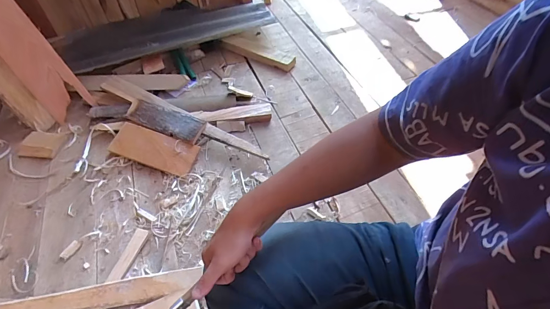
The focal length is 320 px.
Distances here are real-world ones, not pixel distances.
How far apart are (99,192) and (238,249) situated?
55.7cm

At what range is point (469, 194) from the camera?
0.980 ft

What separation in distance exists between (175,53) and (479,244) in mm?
1116

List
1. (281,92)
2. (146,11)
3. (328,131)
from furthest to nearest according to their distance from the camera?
(146,11) → (281,92) → (328,131)

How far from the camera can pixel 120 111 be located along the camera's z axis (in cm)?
96.8

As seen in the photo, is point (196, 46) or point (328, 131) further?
point (196, 46)

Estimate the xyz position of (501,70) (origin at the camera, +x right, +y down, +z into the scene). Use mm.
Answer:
(172, -64, 244)

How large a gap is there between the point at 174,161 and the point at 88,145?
0.270m

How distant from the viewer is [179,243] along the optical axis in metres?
0.709

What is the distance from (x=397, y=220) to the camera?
721 mm

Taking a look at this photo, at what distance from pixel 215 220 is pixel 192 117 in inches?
12.43

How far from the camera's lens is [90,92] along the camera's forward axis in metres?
1.022

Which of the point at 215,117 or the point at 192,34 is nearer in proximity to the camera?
the point at 215,117

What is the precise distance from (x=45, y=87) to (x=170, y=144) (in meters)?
0.433

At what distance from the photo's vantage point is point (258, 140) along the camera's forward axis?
2.923ft

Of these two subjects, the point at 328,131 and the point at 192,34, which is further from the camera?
the point at 192,34

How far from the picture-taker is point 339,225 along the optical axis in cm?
53.9

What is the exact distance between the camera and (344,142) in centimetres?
39.5

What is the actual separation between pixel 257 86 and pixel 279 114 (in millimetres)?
162

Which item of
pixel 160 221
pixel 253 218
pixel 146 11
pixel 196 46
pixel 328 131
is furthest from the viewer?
pixel 146 11

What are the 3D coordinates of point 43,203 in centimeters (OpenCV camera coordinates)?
(-57.3, 12.1, 79.6)

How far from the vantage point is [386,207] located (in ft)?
2.421

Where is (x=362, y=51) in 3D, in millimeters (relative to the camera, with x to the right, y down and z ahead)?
(310, -364, 1135)
